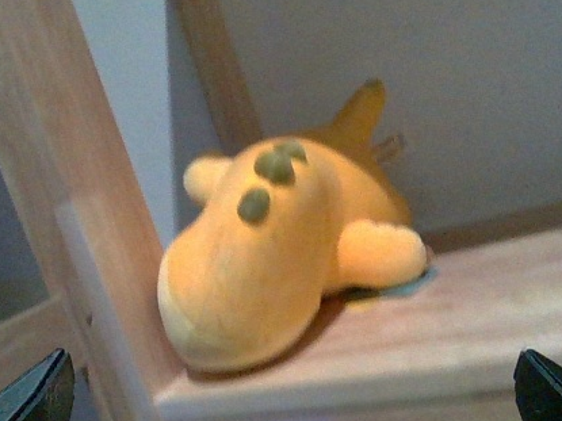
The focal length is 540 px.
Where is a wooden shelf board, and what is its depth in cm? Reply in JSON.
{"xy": [545, 312], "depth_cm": 27.4}
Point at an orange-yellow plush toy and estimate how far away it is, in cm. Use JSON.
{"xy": [274, 251], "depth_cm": 29.4}
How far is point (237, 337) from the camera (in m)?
0.300
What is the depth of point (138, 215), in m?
0.348
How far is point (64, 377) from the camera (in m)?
0.095
